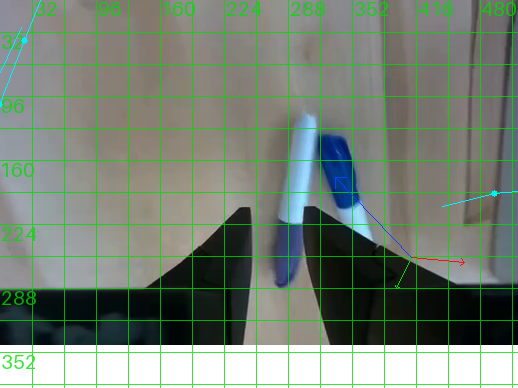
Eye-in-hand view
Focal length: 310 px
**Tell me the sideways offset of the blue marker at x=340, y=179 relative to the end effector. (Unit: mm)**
29 right

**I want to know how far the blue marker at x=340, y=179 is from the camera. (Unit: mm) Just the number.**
145

